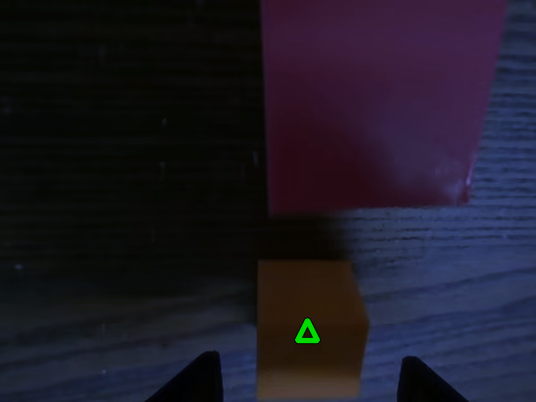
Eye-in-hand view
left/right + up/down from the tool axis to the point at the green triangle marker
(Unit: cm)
right: 0.0, up: 1.5
